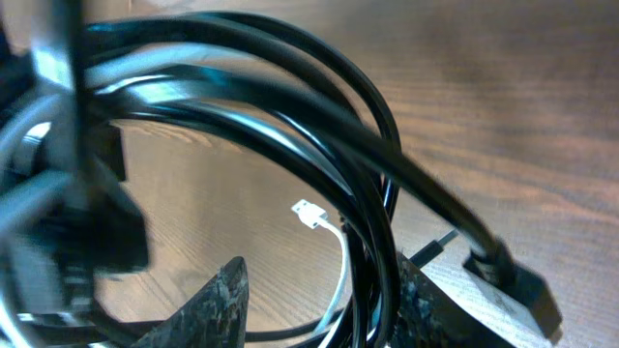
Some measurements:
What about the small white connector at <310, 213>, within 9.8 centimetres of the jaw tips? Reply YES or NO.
NO
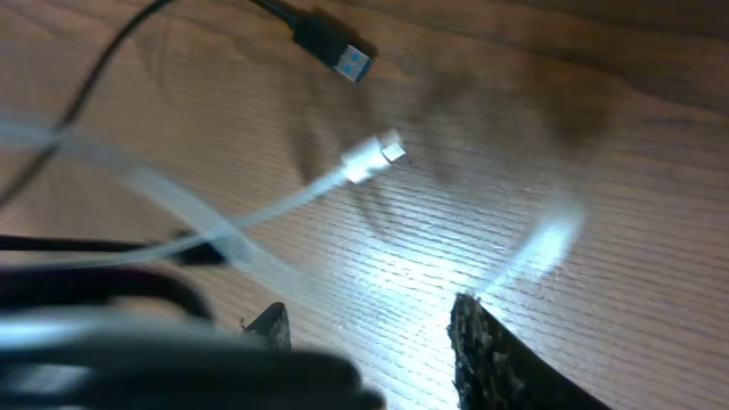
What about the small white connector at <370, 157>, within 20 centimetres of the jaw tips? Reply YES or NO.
YES
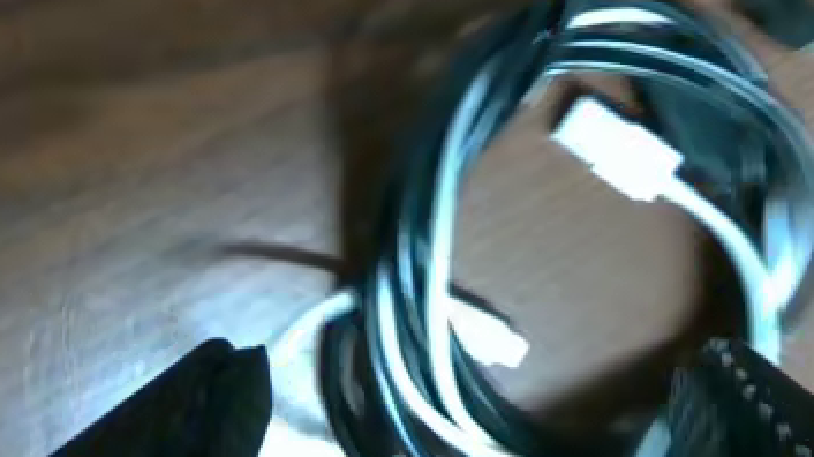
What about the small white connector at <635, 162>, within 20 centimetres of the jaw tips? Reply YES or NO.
YES
